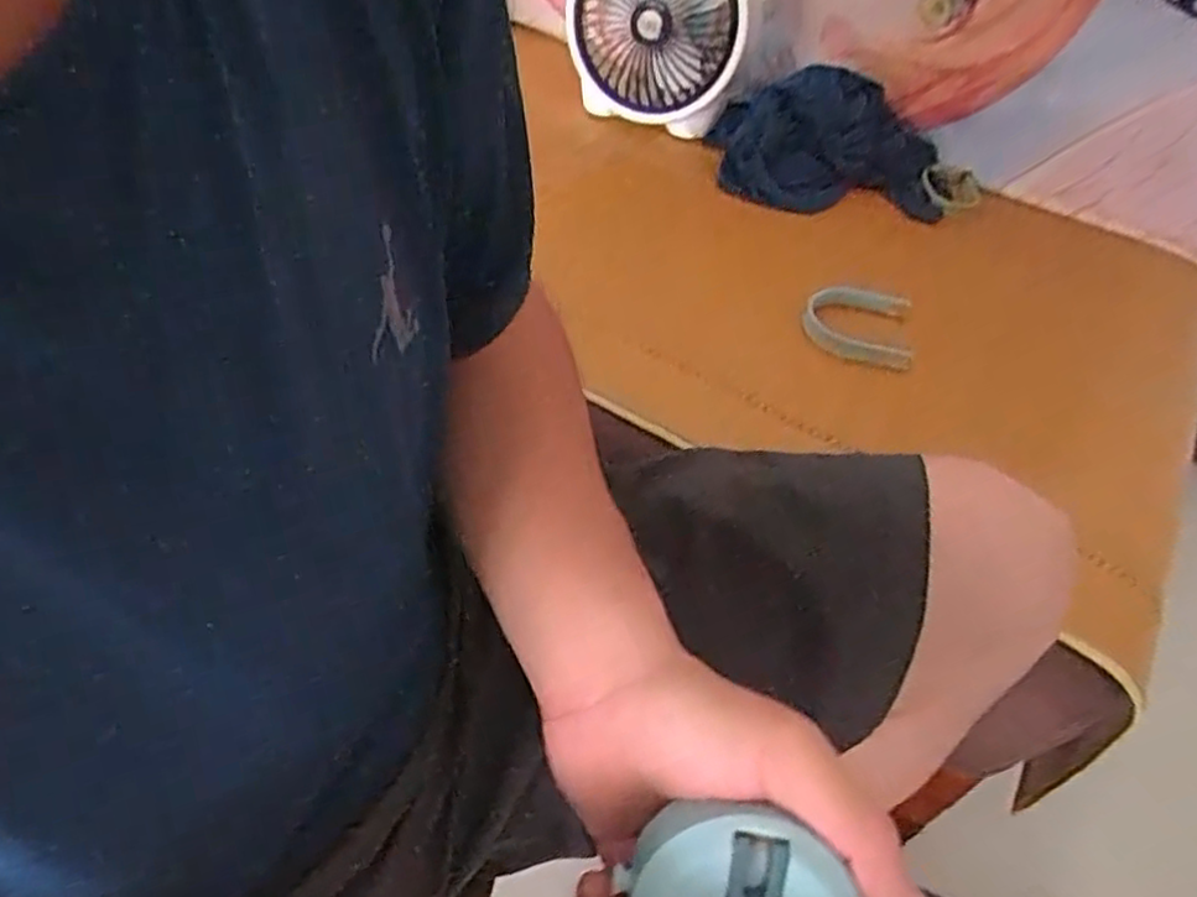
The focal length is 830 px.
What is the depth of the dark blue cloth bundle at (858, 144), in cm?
100.8
